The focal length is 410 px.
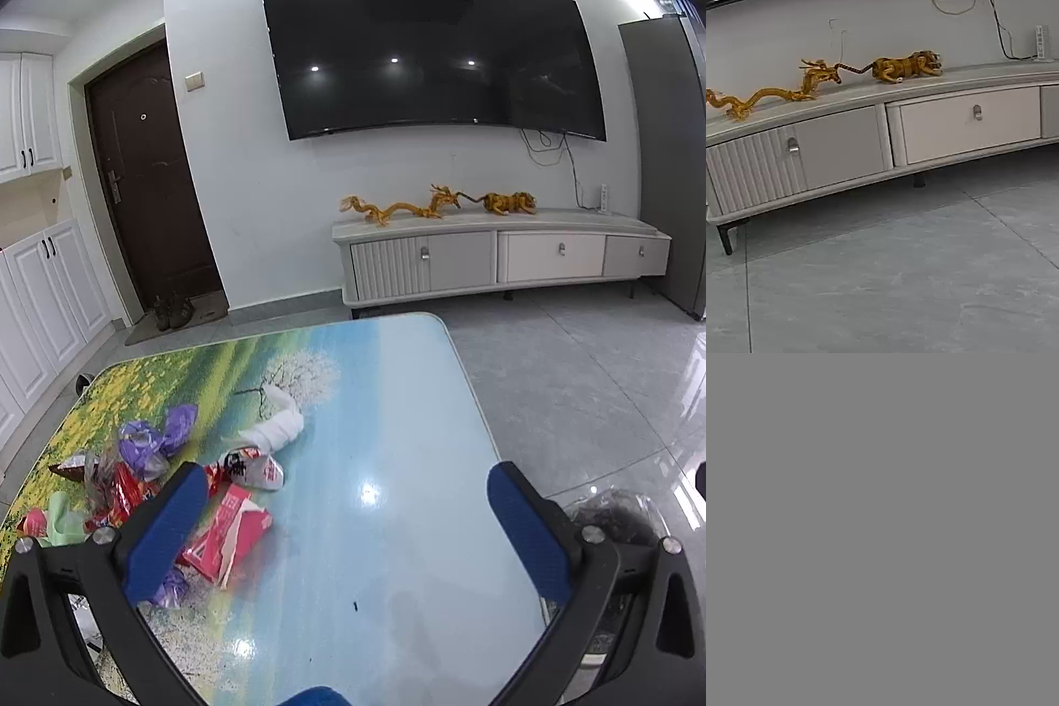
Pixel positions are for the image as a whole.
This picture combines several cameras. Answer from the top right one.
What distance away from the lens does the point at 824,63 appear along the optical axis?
1498 millimetres

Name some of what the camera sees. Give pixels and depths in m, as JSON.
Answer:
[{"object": "low white TV cabinet", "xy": [915, 135], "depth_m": 1.390}]

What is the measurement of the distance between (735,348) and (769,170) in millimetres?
577

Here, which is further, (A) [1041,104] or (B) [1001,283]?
(A) [1041,104]

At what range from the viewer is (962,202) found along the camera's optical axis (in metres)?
1.42

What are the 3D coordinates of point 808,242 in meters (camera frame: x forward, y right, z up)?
(1.300, -0.237, -0.210)

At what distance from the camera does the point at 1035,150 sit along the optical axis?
1.81 metres

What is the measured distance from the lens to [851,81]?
149.3 cm

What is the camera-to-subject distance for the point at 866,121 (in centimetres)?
131.8

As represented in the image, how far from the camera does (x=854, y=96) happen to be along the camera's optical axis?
1310 millimetres

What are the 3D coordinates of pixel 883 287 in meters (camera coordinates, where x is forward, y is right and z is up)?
(1.027, 0.002, -0.284)

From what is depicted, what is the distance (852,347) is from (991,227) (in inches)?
23.89

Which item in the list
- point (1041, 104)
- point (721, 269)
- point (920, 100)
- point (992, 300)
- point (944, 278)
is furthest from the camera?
point (1041, 104)

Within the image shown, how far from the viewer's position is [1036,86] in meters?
1.46

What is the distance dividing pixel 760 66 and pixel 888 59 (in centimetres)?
46.1

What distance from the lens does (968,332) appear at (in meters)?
0.83

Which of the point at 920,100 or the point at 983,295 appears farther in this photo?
the point at 920,100

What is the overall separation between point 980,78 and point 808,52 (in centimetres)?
62.0
